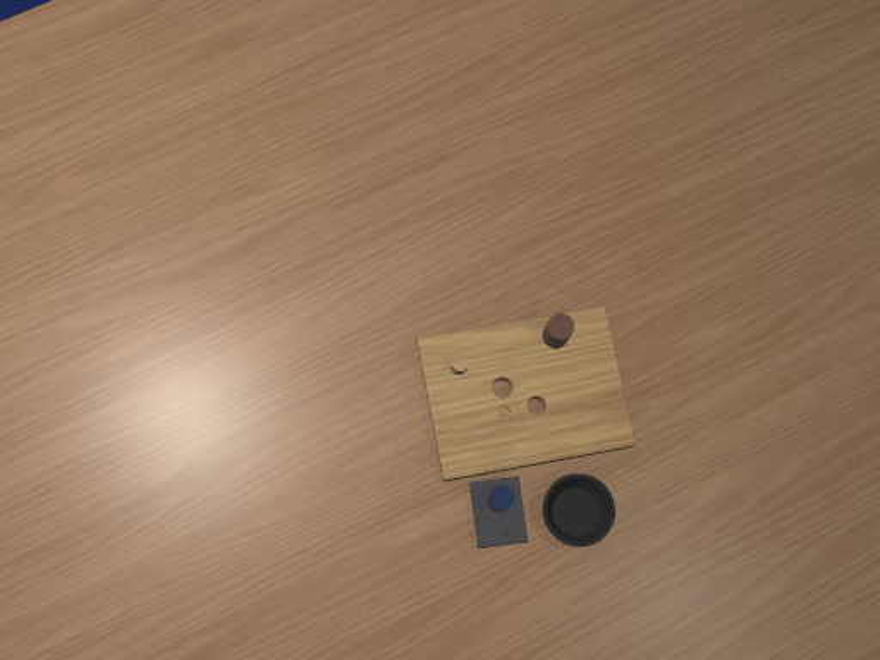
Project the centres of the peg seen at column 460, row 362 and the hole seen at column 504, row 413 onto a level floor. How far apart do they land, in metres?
0.06 m
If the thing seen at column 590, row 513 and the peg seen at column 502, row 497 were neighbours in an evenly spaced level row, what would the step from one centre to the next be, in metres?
0.07 m
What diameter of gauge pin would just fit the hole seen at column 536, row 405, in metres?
0.02 m
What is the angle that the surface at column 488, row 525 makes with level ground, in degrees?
0°
